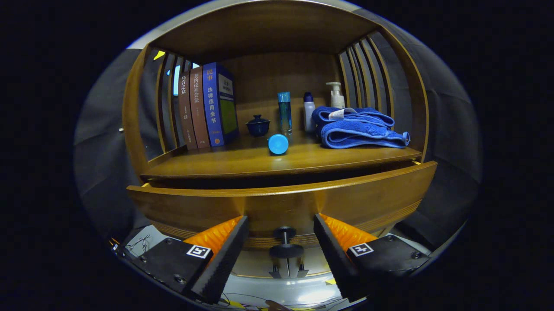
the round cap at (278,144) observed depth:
9 in.
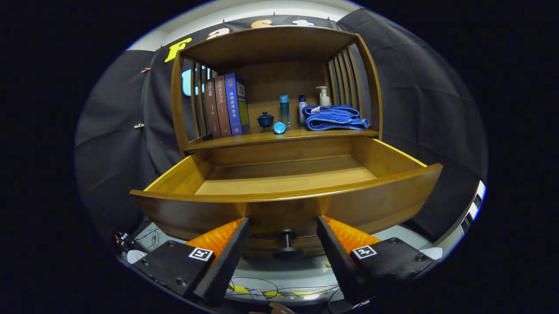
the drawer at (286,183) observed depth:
14 in.
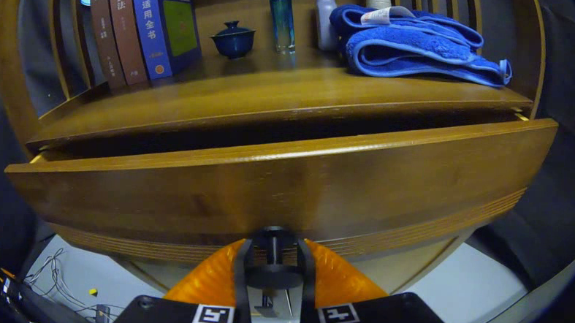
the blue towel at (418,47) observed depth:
6 in.
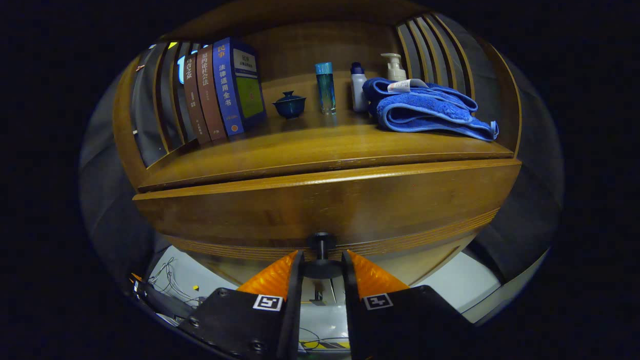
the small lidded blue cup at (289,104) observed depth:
12 in.
